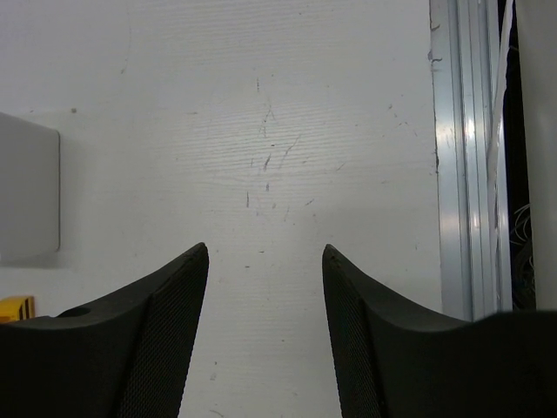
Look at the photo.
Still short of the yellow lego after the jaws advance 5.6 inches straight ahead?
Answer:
no
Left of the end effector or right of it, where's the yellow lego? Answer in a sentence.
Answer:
Aligning the TCP with the yellow lego requires a shift to the left.
